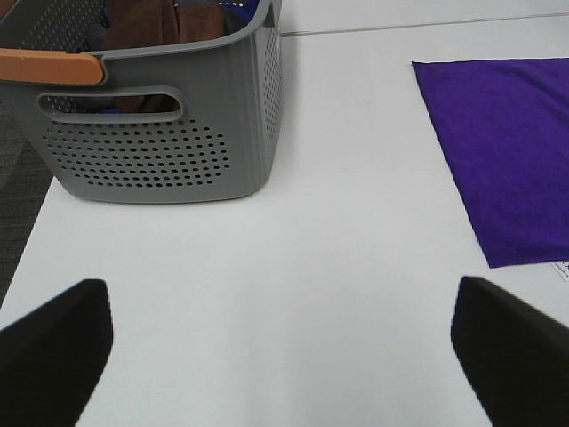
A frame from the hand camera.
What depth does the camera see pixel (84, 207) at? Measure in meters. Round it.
0.48 m.
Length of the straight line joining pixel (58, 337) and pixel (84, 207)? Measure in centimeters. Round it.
43 cm.
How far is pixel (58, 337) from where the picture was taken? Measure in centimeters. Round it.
9 cm.
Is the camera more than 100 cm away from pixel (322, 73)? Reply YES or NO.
NO.
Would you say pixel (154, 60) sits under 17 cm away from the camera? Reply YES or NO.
NO.
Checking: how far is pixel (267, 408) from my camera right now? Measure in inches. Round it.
13 in.
